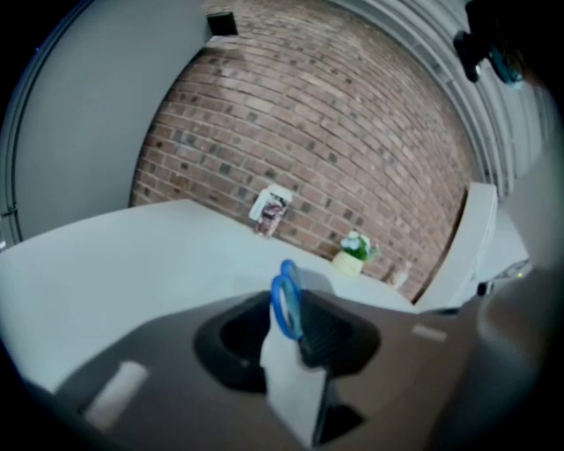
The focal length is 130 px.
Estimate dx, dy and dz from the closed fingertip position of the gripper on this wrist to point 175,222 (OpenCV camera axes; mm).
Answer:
(-276, -61, 172)

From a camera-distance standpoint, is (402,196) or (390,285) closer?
(402,196)

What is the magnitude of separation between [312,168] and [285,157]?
0.111m

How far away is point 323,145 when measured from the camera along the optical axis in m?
0.463

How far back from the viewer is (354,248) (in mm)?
462

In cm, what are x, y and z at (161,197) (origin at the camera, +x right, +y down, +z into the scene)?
(-53.4, -12.4, 46.2)

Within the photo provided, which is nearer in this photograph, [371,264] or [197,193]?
[197,193]

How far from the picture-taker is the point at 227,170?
464mm

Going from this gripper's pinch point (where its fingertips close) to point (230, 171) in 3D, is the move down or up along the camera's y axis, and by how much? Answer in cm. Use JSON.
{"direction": "up", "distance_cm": 26.1}

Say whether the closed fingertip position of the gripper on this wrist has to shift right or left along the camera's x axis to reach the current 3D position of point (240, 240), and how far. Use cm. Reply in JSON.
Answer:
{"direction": "left", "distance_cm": 13.1}

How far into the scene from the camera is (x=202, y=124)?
40.3 cm

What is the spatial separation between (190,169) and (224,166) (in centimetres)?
14.6

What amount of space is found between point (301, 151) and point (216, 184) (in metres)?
0.353

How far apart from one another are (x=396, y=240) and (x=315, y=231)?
19.61 inches

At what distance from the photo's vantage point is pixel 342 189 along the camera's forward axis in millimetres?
515

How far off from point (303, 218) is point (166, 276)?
0.474 m

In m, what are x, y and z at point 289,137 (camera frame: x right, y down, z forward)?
(0.027, -0.333, 0.448)

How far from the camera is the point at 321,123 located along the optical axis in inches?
17.23

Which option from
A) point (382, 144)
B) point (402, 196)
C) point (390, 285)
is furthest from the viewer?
point (390, 285)

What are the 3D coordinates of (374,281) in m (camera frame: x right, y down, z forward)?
(0.479, 0.293, 0.584)

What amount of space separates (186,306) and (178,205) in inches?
14.31

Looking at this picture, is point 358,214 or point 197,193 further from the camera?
point 358,214

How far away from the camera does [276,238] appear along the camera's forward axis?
1.798 ft

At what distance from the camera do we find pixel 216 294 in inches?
6.83

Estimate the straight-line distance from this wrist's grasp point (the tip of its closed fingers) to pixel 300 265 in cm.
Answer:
30.6

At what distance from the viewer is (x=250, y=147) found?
448 mm

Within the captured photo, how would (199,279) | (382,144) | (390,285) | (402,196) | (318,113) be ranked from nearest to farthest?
(199,279), (318,113), (382,144), (402,196), (390,285)
